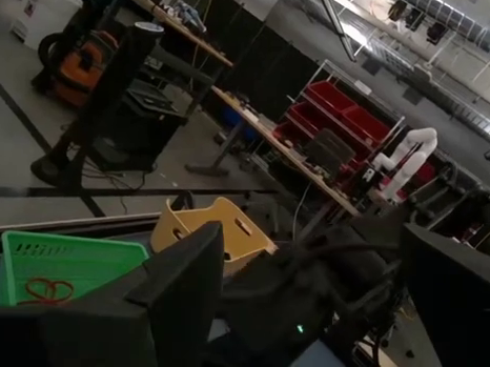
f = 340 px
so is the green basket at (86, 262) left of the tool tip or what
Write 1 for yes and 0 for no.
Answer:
1
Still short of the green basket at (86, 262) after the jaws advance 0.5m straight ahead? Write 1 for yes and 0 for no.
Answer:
0
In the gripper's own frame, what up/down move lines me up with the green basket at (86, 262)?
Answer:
down 0.170m
